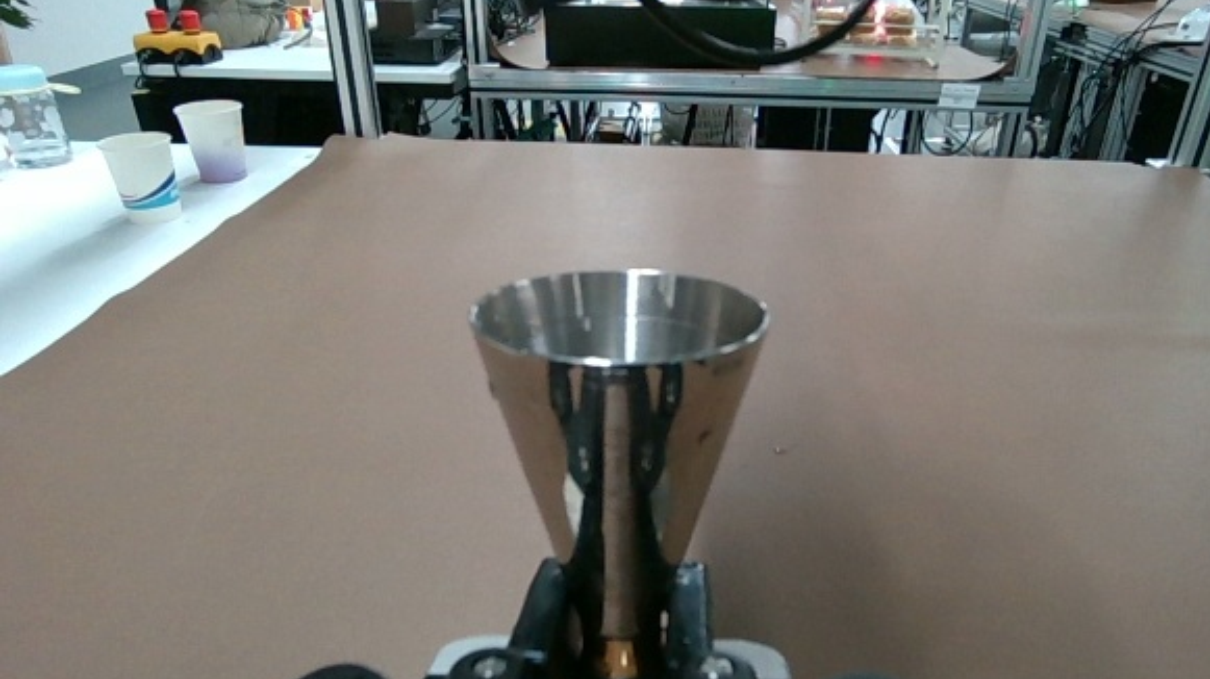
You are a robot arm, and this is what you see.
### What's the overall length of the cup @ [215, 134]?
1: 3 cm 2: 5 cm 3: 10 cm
3: 10 cm

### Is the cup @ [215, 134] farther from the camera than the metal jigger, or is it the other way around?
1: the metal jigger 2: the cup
2: the cup

